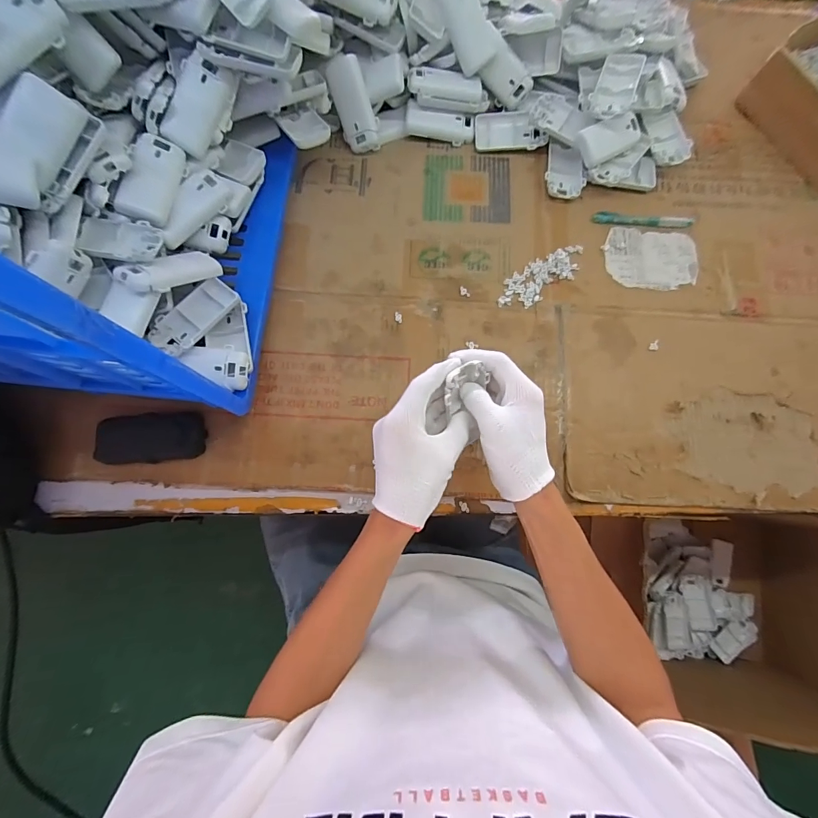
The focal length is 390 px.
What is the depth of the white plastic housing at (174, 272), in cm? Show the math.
Opposite edges: (120, 283), (218, 261)
Physical size parallel to the image plane ≈ 10.2 cm
Size in the image = √((218 - 120)² + (283 - 261)²) = 100 px
Distance = focal length × physical size / size in the image = 390 × 10.2 / 100 = 39.8 cm
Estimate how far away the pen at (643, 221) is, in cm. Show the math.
Opposite edges: (591, 217), (693, 223)
Physical size parallel to the image plane ≈ 13.3 cm
Size in the image = √((693 - 591)² + (223 - 217)²) = 102 px
Distance = focal length × physical size / size in the image = 390 × 13.3 / 102 = 50.9 cm
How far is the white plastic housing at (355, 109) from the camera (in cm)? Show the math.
Opposite edges: (337, 55), (368, 152)
Physical size parallel to the image plane ≈ 12.9 cm
Size in the image = √((368 - 337)² + (152 - 55)²) = 102 px
Distance = focal length × physical size / size in the image = 390 × 12.9 / 102 = 49.3 cm
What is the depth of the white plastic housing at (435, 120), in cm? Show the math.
Opposite edges: (405, 117), (474, 132)
Physical size parallel to the image plane ≈ 9.4 cm
Size in the image = √((474 - 405)² + (132 - 117)²) = 71 px
Distance = focal length × physical size / size in the image = 390 × 9.4 / 71 = 51.6 cm
